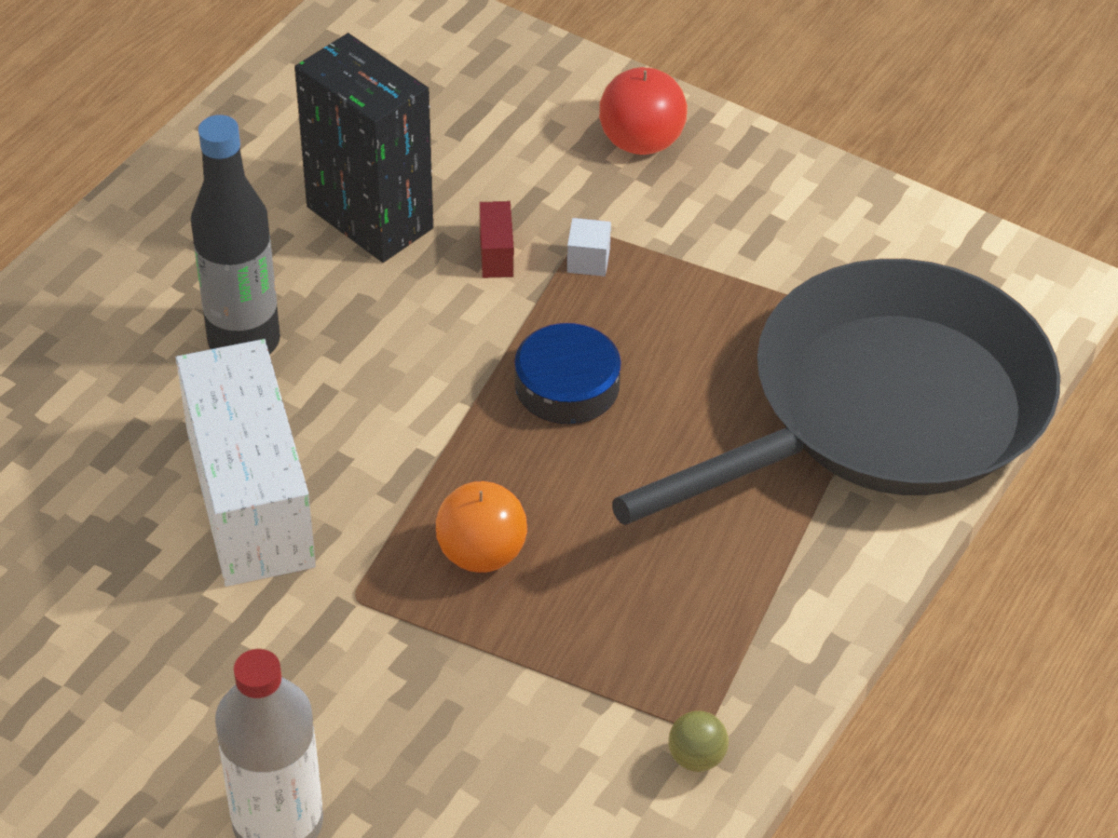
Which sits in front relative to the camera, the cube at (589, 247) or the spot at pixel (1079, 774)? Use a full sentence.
In the comparison between the cube at (589, 247) and the spot at pixel (1079, 774), the closer to the camera is the cube at (589, 247).

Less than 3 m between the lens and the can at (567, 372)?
yes

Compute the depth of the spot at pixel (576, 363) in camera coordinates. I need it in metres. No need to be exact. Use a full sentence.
The z-distance from the camera to the spot at pixel (576, 363) is 1.9 m.

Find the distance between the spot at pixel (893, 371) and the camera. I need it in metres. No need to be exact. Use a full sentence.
The spot at pixel (893, 371) appears at a camera distance of 2.0 m.

